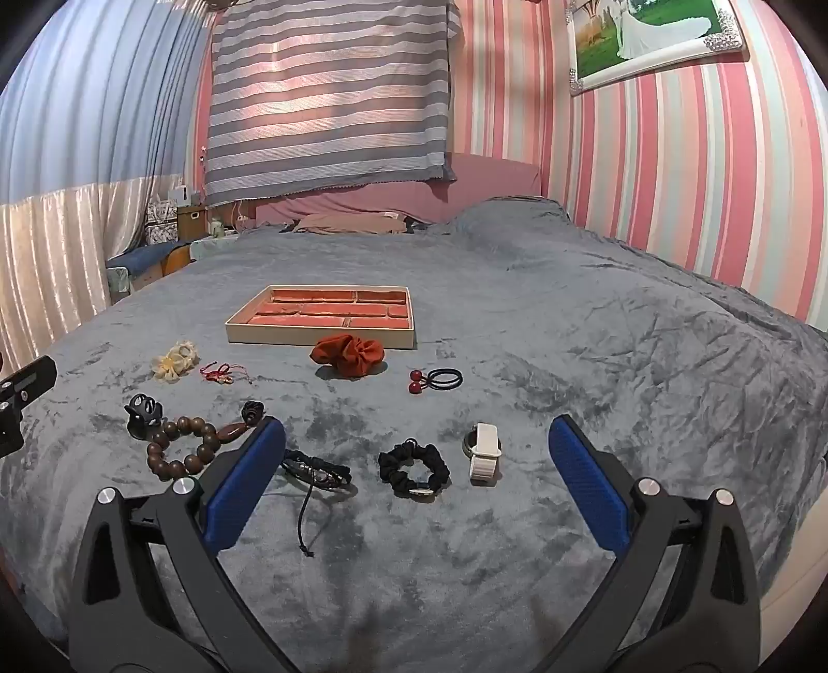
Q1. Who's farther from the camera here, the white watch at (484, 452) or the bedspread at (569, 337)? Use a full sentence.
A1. Given the white watch at (484, 452) and the bedspread at (569, 337), the farther one from the lens is the bedspread.

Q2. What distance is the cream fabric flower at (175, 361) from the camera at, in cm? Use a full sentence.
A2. The estimated depth of the cream fabric flower at (175, 361) from the camera is 38.6 cm.

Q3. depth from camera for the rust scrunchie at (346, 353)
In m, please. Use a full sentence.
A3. The depth of the rust scrunchie at (346, 353) is 0.410 m.

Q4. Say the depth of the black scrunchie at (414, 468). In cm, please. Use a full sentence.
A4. The camera sees the black scrunchie at (414, 468) at a depth of 29.7 cm.

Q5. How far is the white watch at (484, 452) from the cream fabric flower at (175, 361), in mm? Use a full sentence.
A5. In the real scene, the white watch at (484, 452) and the cream fabric flower at (175, 361) are separated by 446 mm, point to point.

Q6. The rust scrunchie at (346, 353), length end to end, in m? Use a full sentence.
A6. End to end, the rust scrunchie at (346, 353) spans about 0.096 m.

